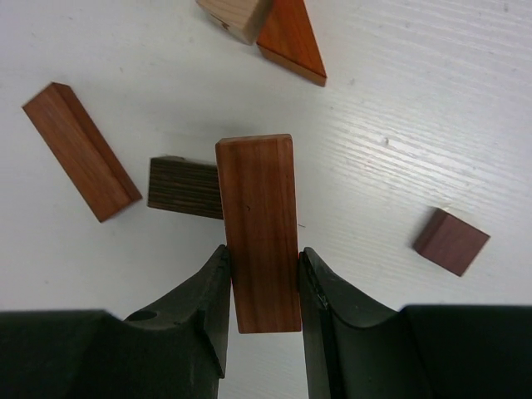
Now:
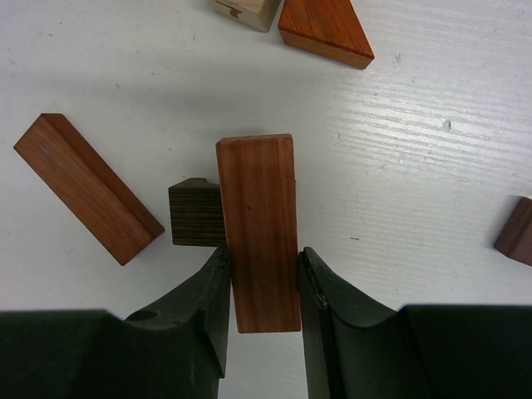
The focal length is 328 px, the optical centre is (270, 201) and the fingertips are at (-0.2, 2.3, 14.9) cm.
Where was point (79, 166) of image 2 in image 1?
[77, 131]
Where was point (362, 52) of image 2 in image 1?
[317, 72]
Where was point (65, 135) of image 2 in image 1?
[69, 104]
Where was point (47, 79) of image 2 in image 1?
[61, 54]
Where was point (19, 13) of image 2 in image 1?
out of view
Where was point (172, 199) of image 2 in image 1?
[152, 168]
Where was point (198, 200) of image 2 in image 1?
[174, 172]
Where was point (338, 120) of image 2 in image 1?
[299, 125]
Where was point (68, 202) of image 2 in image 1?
[61, 160]
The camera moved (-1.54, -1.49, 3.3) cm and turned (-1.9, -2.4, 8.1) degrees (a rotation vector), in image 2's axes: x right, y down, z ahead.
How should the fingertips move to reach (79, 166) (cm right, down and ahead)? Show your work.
Match in image 1: (77, 131)
Lens distortion: small
Corrected for the turn = (77, 131) rotated by (1.9, 2.4, -8.1) degrees = (85, 148)
Parallax in y = 148 - 166 = -18 px
Pixels from centre = 148 - 201 = -53 px
Depth = (focal length · move down - pixels from centre · move ahead) / parallax = (328 · (-1.49) - (-53) · 3.3) / (-18) = (-488.72 - (-174.9)) / (-18) = -313.82 / (-18) = 17.4 cm
Right of the camera = (x - centre x) · depth / focal length = (79 - 270) · 17.4 / 328 = -10.1 cm
Down from the camera = (y - centre y) · depth / focal length = (166 - 201) · 17.4 / 328 = -1.9 cm
Offset = (right, down, depth) - fingertips = (-10.1, -1.9, 17.4) - (-0.2, 2.3, 14.9) = (-9.9, -4.2, 2.5) cm
If I closed now, would that point be between the fingertips? no
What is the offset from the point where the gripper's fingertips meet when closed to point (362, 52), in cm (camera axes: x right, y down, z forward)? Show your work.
Match in image 1: (317, 72)
Lens distortion: small
Corrected for the turn = (317, 72) rotated by (1.9, 2.4, -8.1) degrees = (312, 52)
Parallax in x = 312 - 362 = -50 px
Pixels from centre = 312 - 270 = 42 px
Depth = (focal length · move right - pixels from centre · move ahead) / parallax = (328 · (-1.54) - 42 · 3.3) / (-50) = (-505.12 - 138.6) / (-50) = -643.72 / (-50) = 12.9 cm
Right of the camera = (x - centre x) · depth / focal length = (362 - 270) · 12.9 / 328 = 3.6 cm
Down from the camera = (y - centre y) · depth / focal length = (52 - 201) · 12.9 / 328 = -5.9 cm
Offset = (right, down, depth) - fingertips = (3.6, -5.9, 12.9) - (-0.2, 2.3, 14.9) = (3.8, -8.2, -2.0) cm
If I closed now, would that point be between the fingertips? no
